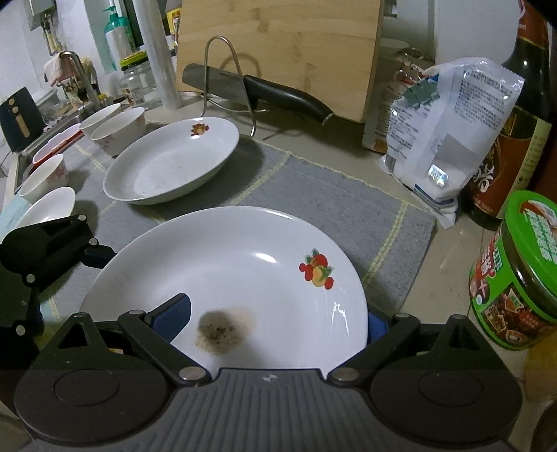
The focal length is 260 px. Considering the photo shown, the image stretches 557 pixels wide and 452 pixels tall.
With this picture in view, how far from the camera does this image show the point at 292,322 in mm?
142

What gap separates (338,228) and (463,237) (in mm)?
123

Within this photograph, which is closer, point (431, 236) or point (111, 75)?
point (431, 236)

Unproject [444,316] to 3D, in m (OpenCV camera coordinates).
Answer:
(0.125, 0.057, 0.147)

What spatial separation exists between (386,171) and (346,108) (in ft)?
0.269

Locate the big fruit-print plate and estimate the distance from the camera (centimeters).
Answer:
[226, 271], 16.9 centimeters

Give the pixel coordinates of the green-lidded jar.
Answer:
[518,271]

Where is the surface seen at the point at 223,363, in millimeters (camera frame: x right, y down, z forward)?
(-27, 73, 135)

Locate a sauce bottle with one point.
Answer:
(515, 132)

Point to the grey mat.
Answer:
[313,187]

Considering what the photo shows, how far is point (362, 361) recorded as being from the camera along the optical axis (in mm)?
61

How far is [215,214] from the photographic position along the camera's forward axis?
174 millimetres

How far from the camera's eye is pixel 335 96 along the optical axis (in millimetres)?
241

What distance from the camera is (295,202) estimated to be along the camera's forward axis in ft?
0.785

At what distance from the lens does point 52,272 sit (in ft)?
0.431

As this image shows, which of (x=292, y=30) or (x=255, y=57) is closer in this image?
(x=292, y=30)

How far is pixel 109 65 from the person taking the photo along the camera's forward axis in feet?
2.278

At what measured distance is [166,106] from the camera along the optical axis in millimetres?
476

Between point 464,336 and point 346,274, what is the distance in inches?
2.74

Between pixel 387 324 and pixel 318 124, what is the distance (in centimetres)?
32.6
